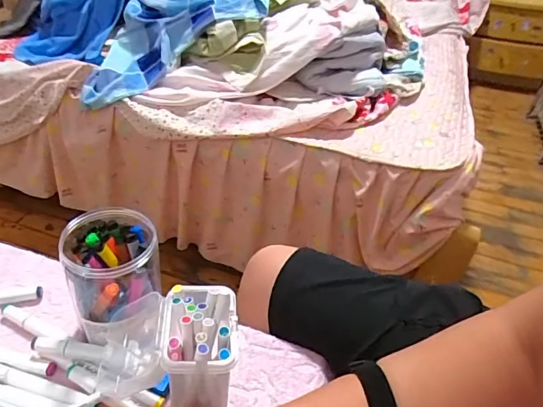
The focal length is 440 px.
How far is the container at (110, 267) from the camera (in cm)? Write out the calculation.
Endpoints: (105, 208), (104, 343)
Real size: about 14.8 cm
Size in the image = sqrt((105 - 104)^2 + (343 - 208)^2) = 135 px
Depth = focal length * real size / size in the image = 440 * 14.8 / 135 = 48.2 cm
